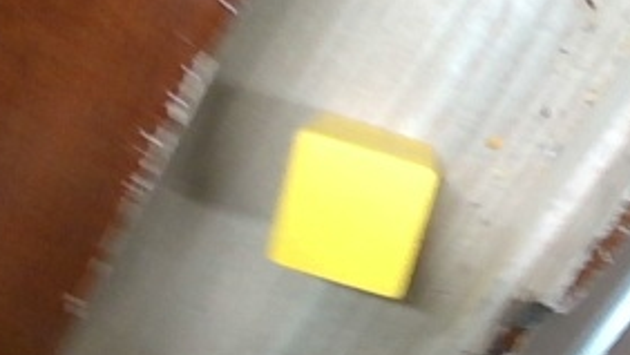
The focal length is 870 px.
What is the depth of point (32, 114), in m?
0.26
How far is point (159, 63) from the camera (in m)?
0.25
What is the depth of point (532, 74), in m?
0.33
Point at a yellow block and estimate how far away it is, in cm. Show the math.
Pixel: (354, 208)
Endpoints: (280, 183), (428, 228)
Span in pixels = √((428 - 280)² + (228 - 183)²) = 155 px
Physical span ≈ 5.3 cm
Depth = focal length · physical span / span in pixels = 870 · 5.3 / 155 = 29.7 cm
